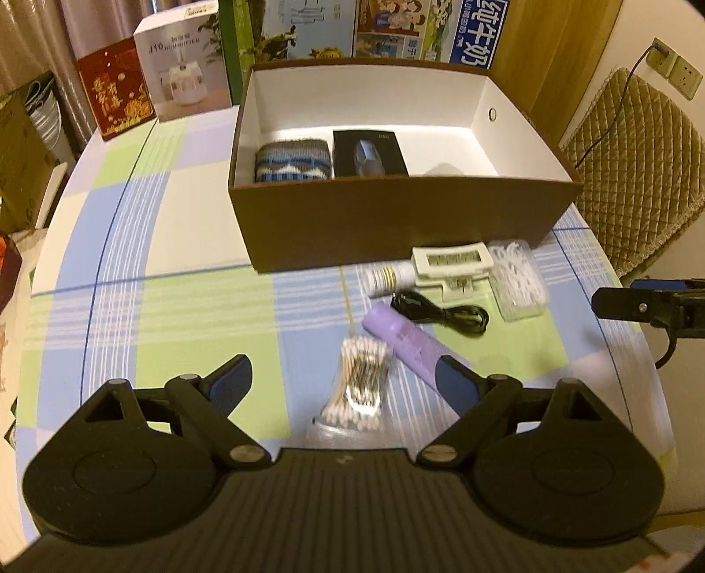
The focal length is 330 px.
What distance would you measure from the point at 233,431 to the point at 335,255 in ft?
0.850

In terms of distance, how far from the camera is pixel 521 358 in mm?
293

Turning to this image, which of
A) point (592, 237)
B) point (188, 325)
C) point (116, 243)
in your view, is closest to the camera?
point (188, 325)

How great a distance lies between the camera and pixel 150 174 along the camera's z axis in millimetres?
395

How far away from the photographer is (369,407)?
0.809 ft

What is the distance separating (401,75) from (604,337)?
1.424 feet

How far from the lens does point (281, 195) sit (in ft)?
0.779

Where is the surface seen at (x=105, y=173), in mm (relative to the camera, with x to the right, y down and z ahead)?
(-374, -167, 396)

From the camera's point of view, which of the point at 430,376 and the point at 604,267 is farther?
the point at 604,267

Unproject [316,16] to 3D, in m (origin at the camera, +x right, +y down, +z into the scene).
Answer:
(-0.040, -0.391, 0.371)

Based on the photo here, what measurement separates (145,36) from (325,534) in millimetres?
561

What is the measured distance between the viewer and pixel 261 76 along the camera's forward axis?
1.181 ft

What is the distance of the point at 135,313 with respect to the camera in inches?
11.64

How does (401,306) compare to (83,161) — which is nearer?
(401,306)

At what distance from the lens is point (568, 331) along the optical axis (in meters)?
0.310

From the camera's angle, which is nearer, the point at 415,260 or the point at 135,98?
the point at 415,260

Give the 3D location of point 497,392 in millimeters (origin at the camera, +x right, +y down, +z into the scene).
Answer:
(45, 33, 85)

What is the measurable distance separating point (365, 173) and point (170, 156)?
297 mm

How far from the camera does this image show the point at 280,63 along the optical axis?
0.350 meters

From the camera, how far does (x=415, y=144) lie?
0.443 meters

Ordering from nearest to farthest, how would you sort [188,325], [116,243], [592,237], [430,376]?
[430,376] < [188,325] < [116,243] < [592,237]

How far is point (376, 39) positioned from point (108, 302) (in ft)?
1.851

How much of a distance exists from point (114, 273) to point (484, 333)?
41.3 cm
